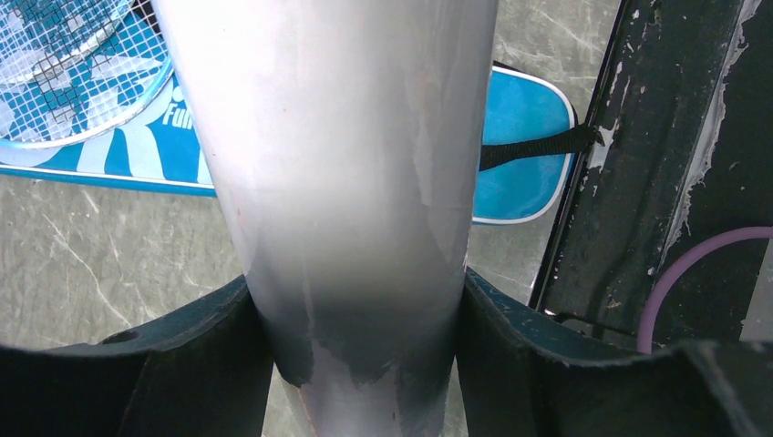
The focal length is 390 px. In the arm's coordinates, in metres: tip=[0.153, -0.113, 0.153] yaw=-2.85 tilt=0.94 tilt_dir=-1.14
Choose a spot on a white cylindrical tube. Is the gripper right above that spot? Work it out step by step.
White cylindrical tube: at (334, 86)
Going straight down, the gripper lands at: (369, 267)
Error right in the image ≈ 0.015 m (measured in the arm's xy plane; from this camera angle, the point appears left of the landing spot)
Error up in the image ≈ 0.034 m
Image right, in the arm's axes = (cos(yaw), sin(yaw)) = (cos(-2.85), sin(-2.85)) = (-0.958, -0.287)
Image up, in the arm's axes = (-sin(yaw), cos(yaw)) = (0.287, -0.958)
Move = error right · image right + error up · image up = 0.015 · (-0.958, -0.287) + 0.034 · (0.287, -0.958) = (-0.005, -0.037) m
Goal = tip + move = (0.153, -0.113) + (-0.005, -0.037) = (0.148, -0.150) m
Distance to move = √((-0.005)² + (-0.037)²) = 0.037 m
Lined up (within 0.02 m)? 0.037 ≥ 0.02, so no
